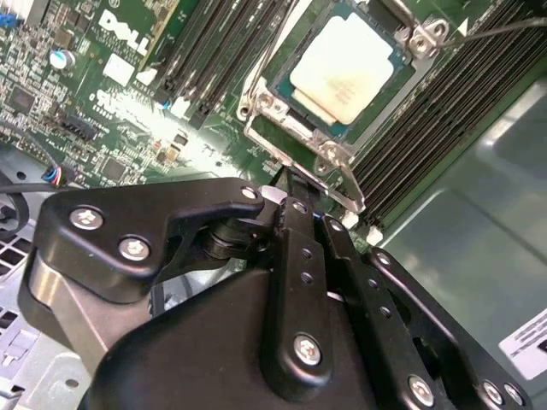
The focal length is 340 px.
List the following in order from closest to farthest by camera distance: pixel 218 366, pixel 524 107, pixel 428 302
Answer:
1. pixel 218 366
2. pixel 428 302
3. pixel 524 107

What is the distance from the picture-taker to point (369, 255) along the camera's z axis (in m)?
0.12

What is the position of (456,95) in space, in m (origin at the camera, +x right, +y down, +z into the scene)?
(0.104, -0.061, 0.189)

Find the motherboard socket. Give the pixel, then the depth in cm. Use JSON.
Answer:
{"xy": [294, 137], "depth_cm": 19.6}

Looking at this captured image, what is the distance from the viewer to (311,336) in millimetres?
67

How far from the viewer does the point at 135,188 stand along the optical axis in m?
0.09

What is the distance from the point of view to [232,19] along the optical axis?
0.17 meters

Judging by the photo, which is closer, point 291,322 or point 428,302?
point 291,322

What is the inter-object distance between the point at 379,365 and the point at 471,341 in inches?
1.75

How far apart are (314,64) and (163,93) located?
78mm

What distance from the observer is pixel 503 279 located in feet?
0.47

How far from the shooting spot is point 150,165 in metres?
0.20

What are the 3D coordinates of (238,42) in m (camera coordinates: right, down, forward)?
(-0.017, -0.083, 0.174)

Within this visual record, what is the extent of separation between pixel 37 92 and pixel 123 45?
57 millimetres

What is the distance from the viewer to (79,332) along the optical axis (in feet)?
0.22

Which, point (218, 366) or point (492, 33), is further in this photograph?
point (492, 33)

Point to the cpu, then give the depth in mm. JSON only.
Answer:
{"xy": [347, 73], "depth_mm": 176}

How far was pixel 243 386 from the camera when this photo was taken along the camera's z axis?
0.06 metres

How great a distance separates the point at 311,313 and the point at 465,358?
49mm
